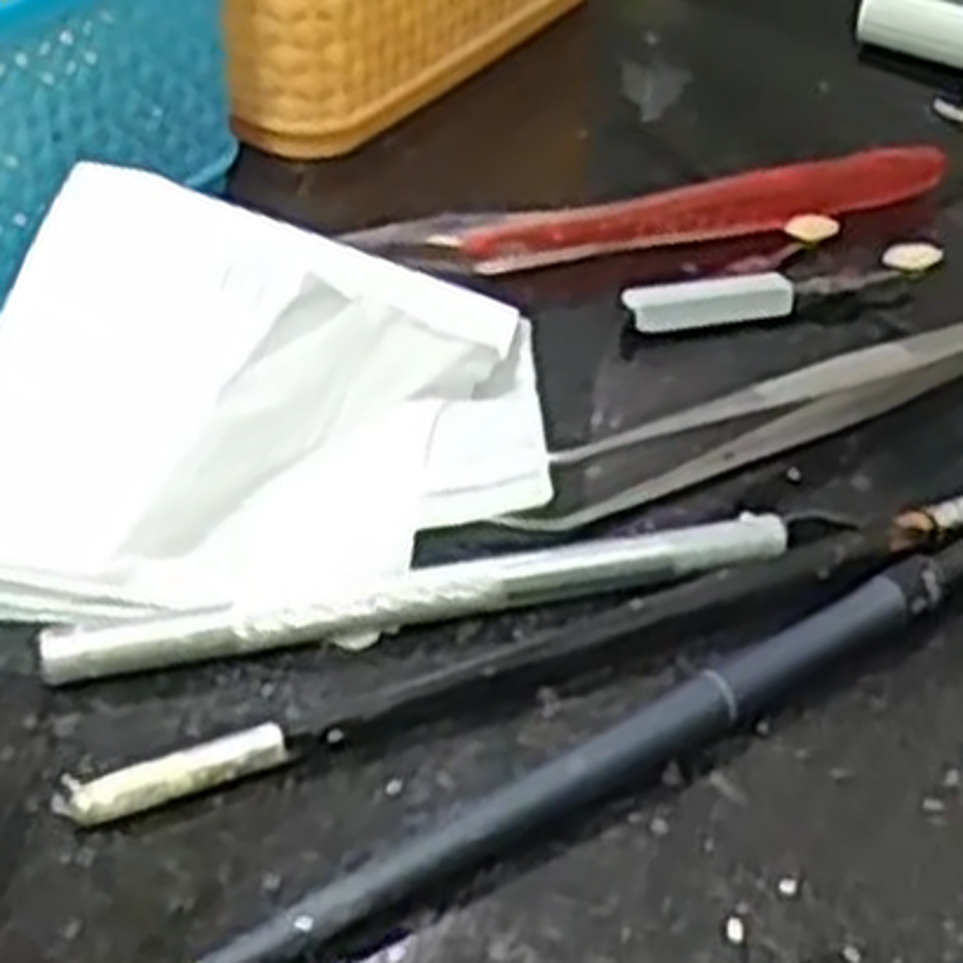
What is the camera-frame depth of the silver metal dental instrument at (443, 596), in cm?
27.7
